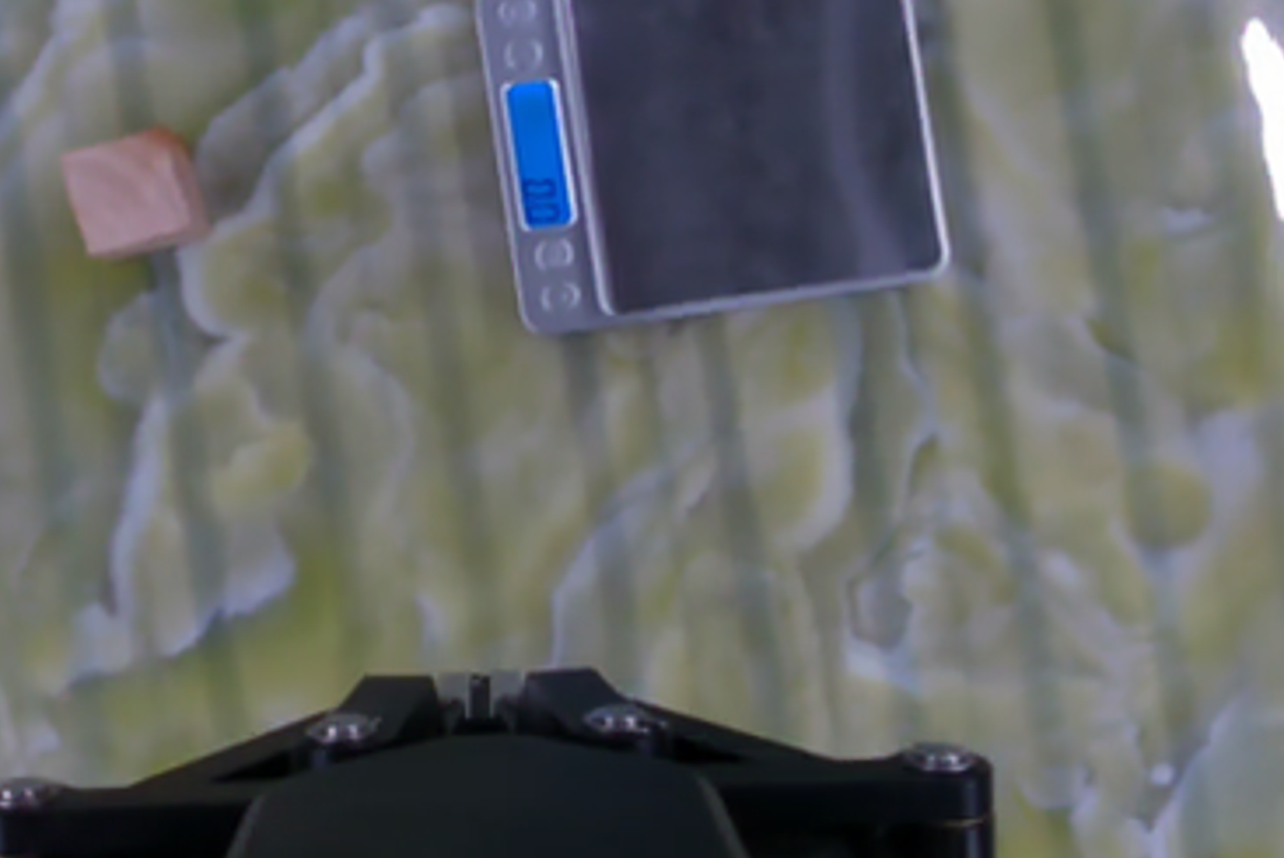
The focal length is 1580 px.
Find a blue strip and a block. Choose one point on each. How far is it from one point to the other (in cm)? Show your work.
Blue strip: at (530, 99), depth ≈ 46.7 cm
Block: at (134, 180), depth ≈ 44.5 cm
Gap across the image ≈ 11.5 cm
Depth gap = 46.7 - 44.5 = 2.2 cm
Total distance = √(gap across the image² + depth gap²) = √(11.5² + 2.2²) = 11.7 cm
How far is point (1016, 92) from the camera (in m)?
0.479
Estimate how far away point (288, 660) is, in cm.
47.2
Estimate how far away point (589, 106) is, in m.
0.465
